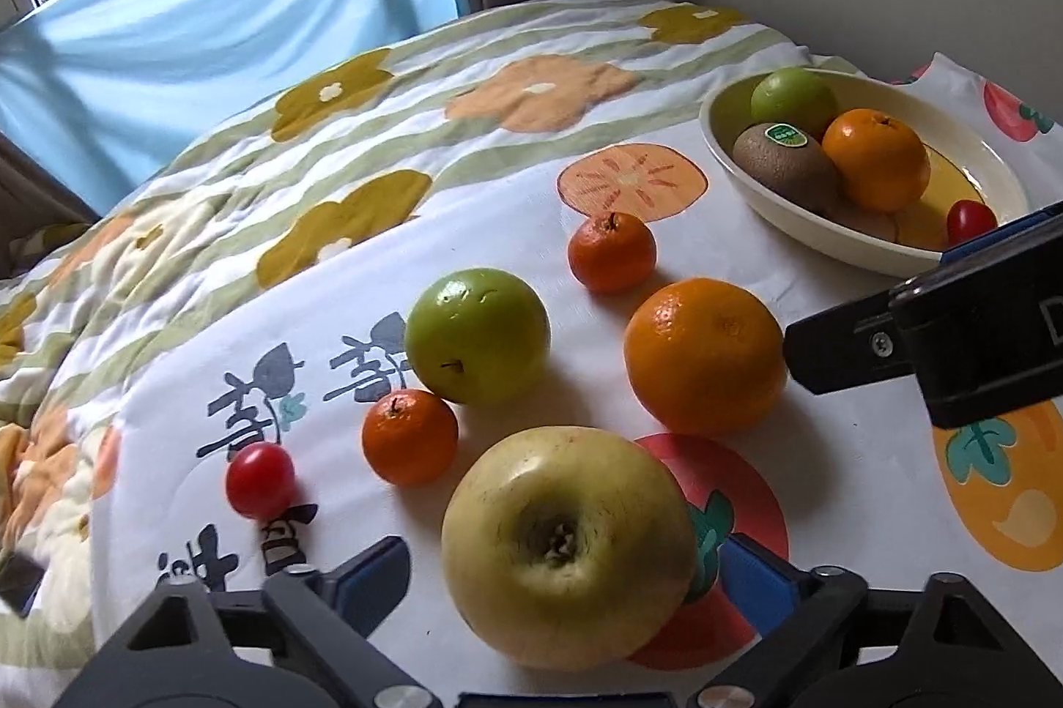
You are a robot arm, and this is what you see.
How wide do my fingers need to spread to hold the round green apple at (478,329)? around 5.3 cm
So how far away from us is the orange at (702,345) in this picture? around 16.8 cm
